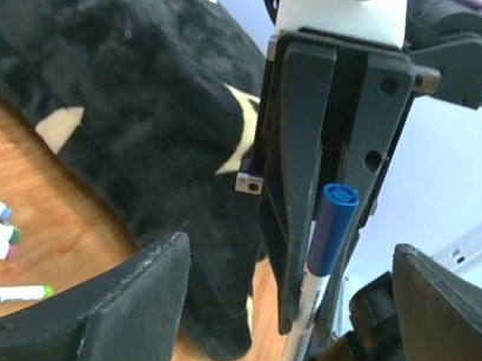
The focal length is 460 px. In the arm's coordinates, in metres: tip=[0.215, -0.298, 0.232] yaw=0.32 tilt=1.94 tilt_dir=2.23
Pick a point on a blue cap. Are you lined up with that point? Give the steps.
Blue cap: pixel (333, 220)
Going straight down, the gripper lands at: (288, 248)
Offset right in the picture ≈ 0.006 m
Offset up in the picture ≈ 0.005 m
Picture right, in the arm's axes = (cos(yaw), sin(yaw)) = (cos(0.32), sin(0.32)) = (0.949, 0.315)
Picture up, in the arm's axes = (-sin(yaw), cos(yaw)) = (-0.315, 0.949)
Move = offset right * picture right + offset up * picture up = 0.006 * (0.949, 0.315) + 0.005 * (-0.315, 0.949) = (0.004, 0.007) m
New position = tip + move = (0.215, -0.298) + (0.004, 0.007) = (0.219, -0.291) m
Length of the move = sqrt(0.004^2 + 0.007^2) = 0.008 m
Lined up (within 0.02 m)? 0.008 < 0.02, so yes
